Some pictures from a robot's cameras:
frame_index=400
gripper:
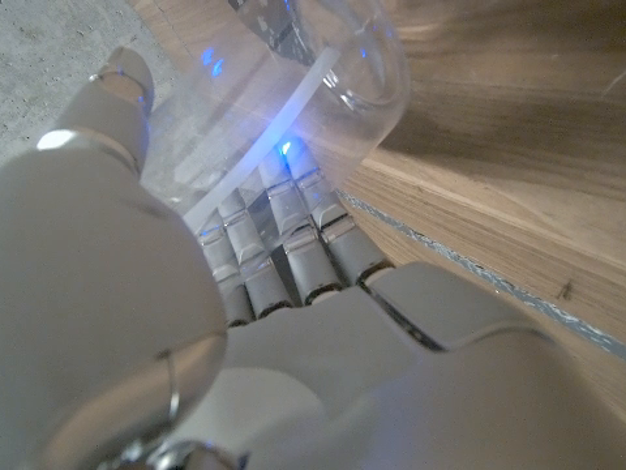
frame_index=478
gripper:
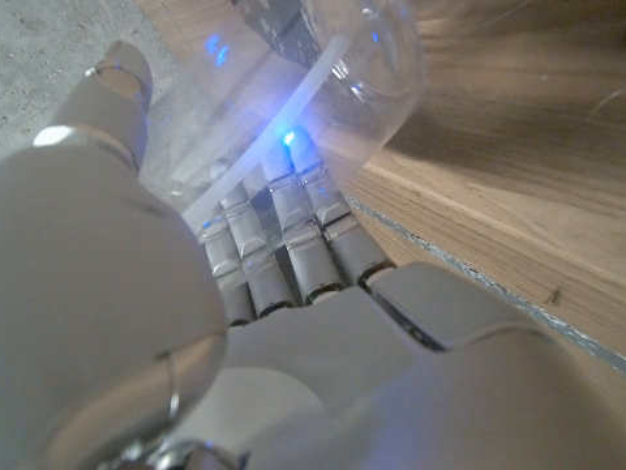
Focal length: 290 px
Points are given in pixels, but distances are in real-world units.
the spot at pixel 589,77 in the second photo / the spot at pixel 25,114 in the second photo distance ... 82.0 centimetres.
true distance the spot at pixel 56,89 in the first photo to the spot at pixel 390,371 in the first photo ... 78.9 centimetres.
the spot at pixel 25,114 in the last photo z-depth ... 52.7 centimetres.
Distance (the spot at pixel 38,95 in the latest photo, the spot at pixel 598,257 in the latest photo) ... 83.3 centimetres.
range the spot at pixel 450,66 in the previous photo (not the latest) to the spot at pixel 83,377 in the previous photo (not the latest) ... 16.9 centimetres.
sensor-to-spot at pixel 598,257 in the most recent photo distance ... 15.7 centimetres.
